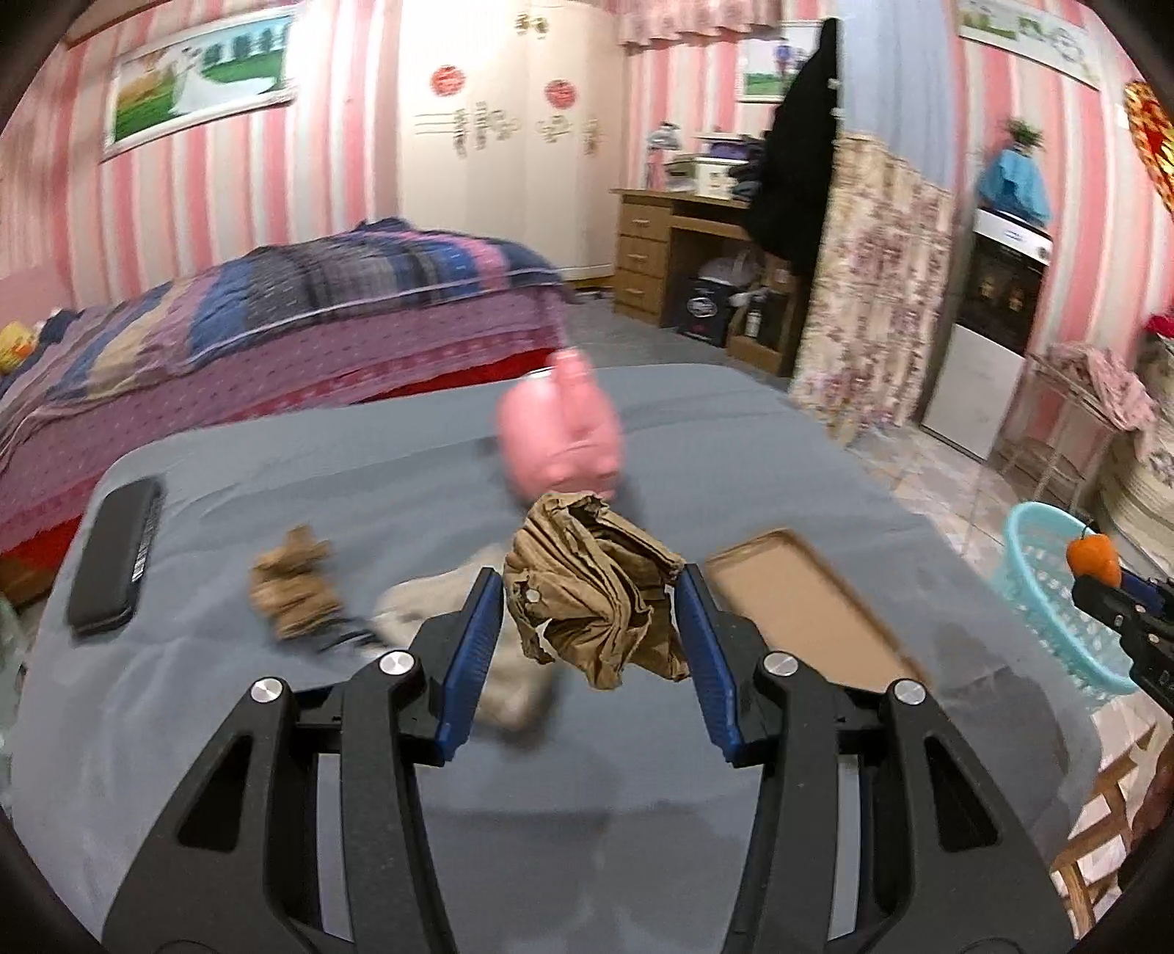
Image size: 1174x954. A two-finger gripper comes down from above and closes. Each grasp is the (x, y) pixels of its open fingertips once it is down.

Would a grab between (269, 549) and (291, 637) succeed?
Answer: Yes

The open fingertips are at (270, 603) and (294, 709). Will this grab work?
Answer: No

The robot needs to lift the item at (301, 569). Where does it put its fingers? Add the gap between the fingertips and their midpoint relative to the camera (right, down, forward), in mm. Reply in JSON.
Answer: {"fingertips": [[244, 598], [343, 572]], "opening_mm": 62, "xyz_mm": [-156, 63, 198]}

